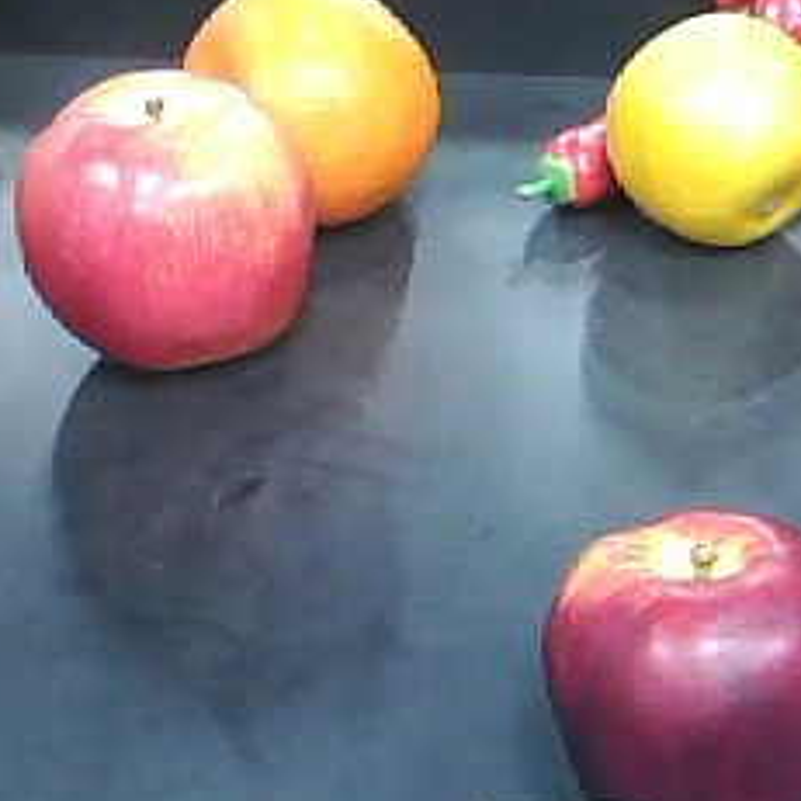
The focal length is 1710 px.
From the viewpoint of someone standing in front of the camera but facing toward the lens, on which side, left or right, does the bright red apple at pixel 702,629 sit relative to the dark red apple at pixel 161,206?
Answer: left
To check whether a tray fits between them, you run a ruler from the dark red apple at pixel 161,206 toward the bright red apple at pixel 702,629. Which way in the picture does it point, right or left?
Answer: right
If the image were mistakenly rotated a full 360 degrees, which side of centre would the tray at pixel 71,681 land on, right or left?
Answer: left
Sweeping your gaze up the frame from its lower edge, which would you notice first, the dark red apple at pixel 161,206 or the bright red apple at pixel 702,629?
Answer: the bright red apple
